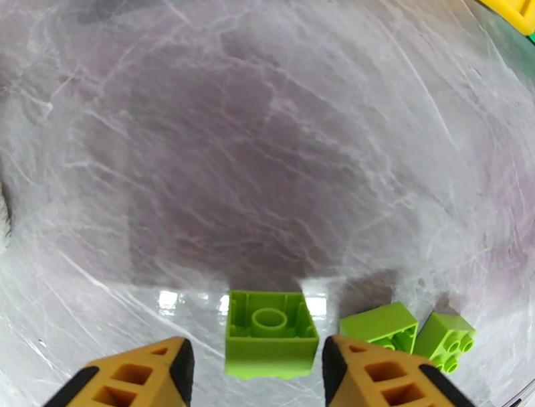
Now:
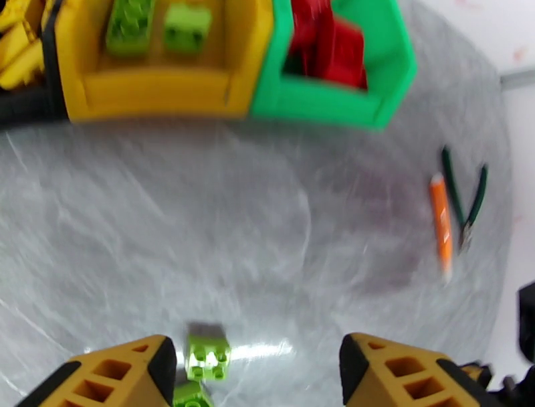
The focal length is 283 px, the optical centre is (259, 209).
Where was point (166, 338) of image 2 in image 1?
on the gripper
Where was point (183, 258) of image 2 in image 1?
[461, 201]
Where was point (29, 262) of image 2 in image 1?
[175, 202]
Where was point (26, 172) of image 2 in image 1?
[186, 25]
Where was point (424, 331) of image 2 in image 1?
out of view
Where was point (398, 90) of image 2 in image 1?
out of view
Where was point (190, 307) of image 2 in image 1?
[449, 274]
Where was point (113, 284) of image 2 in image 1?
[363, 243]
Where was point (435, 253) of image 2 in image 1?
out of view
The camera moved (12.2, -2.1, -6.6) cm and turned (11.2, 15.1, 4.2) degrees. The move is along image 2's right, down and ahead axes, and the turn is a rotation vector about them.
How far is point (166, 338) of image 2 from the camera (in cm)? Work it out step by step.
Match in image 1: it moves with the camera, so can't triangulate
Estimated depth ≈ 8.5 cm
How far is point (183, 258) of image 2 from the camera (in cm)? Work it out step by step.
Match in image 1: (461, 201)
Lens distortion: too large to triangulate
Estimated depth ≈ 19.7 cm
